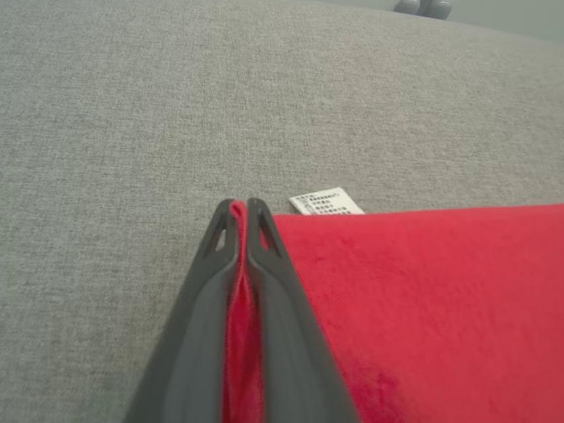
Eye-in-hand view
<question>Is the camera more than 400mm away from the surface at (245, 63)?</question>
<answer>No</answer>
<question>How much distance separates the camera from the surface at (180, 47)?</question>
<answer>174mm</answer>
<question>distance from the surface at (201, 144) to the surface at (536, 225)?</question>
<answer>154mm</answer>
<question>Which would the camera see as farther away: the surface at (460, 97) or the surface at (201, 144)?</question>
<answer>The surface at (460, 97)</answer>
